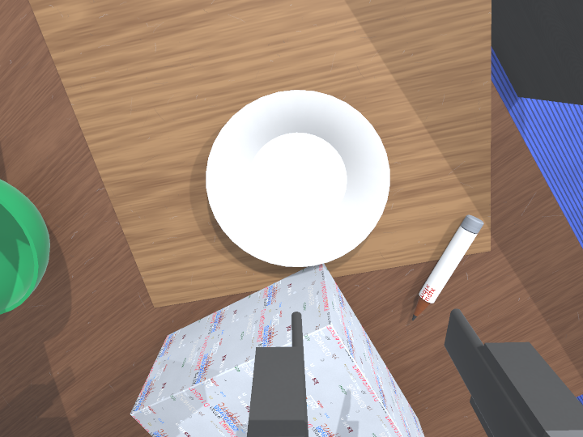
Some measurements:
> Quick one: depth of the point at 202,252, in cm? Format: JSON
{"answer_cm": 32.9}
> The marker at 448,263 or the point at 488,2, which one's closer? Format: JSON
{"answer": "point at 488,2"}
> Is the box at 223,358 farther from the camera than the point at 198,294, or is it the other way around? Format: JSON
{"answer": "point at 198,294"}
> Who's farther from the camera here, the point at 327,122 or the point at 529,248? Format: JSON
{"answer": "point at 529,248"}
